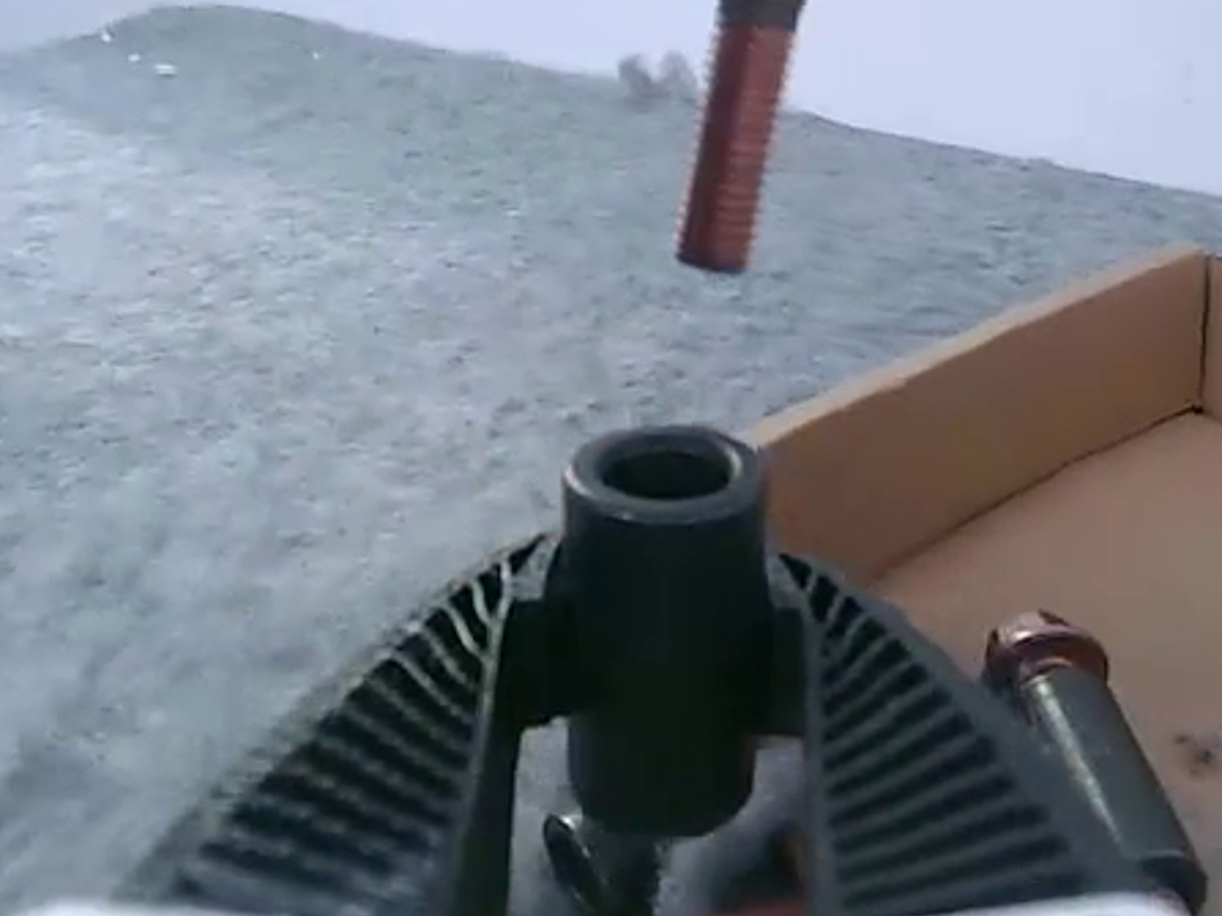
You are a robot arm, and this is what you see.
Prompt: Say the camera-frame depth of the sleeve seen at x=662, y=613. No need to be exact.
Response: about 11 cm

